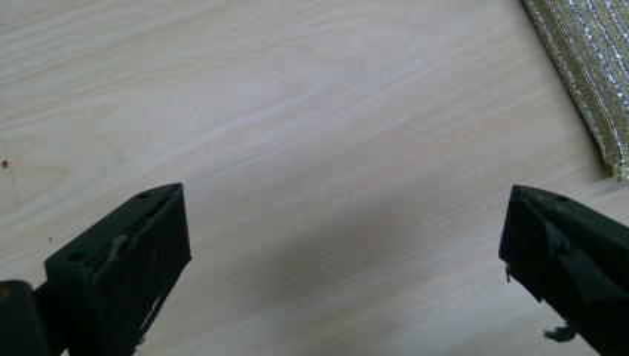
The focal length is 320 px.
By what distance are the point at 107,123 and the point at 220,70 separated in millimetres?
64

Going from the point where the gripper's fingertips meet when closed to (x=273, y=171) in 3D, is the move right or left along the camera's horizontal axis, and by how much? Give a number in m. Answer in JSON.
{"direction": "left", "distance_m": 0.030}

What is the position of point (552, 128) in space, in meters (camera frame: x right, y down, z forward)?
(0.119, -0.024, 0.158)

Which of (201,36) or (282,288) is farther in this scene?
(201,36)

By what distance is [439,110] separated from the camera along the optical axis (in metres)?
0.160

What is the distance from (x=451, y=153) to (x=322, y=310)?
0.318ft

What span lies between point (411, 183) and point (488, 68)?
7.3cm

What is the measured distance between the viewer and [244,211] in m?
0.155

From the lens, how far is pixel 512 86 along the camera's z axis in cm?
16.2

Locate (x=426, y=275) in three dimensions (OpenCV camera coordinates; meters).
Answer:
(0.052, 0.045, 0.148)

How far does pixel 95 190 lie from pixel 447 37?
196 mm

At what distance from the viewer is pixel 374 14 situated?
17.1 centimetres

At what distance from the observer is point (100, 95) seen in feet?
0.546

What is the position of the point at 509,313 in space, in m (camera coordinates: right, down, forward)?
(0.089, 0.062, 0.144)

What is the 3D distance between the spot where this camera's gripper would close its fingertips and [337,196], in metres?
0.042

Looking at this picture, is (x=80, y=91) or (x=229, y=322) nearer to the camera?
(x=229, y=322)

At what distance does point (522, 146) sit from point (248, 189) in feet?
0.447

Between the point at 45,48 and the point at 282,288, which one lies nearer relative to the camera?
the point at 282,288

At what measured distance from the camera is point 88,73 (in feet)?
0.552

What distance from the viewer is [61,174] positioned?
161mm

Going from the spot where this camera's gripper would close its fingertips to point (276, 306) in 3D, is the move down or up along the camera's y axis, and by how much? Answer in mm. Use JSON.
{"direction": "down", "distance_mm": 53}

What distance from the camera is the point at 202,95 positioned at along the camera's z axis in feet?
0.541

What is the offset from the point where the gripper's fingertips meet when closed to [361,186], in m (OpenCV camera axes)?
(0.013, -0.002, 0.042)

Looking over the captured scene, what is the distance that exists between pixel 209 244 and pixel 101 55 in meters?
0.117

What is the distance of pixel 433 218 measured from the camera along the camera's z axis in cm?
15.2
